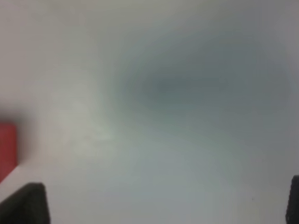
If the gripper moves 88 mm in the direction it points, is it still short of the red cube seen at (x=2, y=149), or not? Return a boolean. True
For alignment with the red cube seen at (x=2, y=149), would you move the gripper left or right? Left for the red cube seen at (x=2, y=149).
